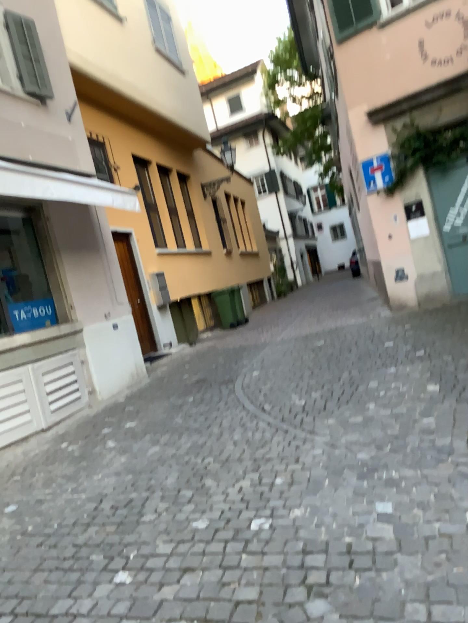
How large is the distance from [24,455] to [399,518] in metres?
3.51

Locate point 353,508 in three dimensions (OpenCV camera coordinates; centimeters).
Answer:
(63, 106, 269)

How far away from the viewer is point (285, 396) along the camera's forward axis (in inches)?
189

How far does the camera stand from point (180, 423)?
15.1ft

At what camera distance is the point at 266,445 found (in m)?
3.87

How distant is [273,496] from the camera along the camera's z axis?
9.85ft

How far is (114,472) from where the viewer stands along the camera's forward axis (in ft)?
12.6

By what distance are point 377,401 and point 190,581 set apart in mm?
2392

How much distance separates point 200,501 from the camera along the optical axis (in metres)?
3.09

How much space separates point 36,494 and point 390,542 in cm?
253

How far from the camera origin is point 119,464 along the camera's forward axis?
3967 millimetres

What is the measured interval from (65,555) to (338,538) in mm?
1460

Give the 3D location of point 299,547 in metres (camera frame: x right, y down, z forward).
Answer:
(0.32, 1.15, 2.43)

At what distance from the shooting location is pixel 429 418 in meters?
3.57

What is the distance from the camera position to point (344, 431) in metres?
3.82

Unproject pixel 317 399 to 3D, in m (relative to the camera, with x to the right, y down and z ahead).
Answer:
(0.75, 0.84, 4.61)
